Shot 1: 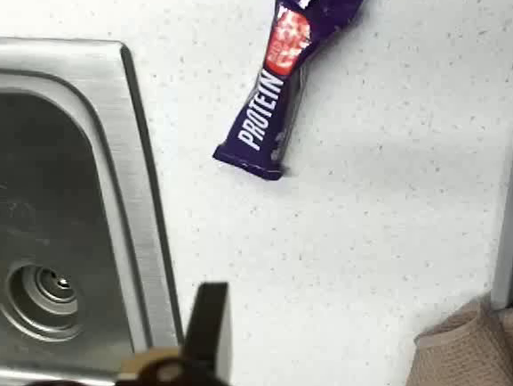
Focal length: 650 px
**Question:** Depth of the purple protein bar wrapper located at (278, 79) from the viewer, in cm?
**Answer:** 40.6 centimeters

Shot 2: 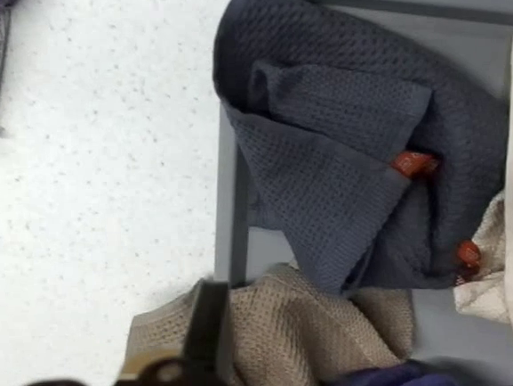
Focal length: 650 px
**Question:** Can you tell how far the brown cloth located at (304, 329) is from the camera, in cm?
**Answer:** 44.1 centimeters

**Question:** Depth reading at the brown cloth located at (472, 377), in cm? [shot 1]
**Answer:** 42.7 centimeters

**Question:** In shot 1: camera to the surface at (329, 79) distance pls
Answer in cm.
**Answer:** 42.9 centimeters

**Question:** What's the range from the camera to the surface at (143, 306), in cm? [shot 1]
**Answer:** 55.3 centimeters

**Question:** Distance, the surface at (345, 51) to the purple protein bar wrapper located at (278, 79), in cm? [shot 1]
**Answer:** 5.0 centimeters

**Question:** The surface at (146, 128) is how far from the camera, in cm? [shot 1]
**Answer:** 48.3 centimeters

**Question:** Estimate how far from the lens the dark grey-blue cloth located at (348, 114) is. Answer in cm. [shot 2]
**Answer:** 35.9 centimeters

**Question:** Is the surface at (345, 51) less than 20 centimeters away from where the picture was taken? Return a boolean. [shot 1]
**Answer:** false

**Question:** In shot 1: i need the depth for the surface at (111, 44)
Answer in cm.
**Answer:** 45.3 centimeters

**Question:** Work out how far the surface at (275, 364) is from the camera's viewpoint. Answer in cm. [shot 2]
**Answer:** 44.3 centimeters

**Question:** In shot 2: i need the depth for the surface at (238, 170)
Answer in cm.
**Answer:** 40.9 centimeters

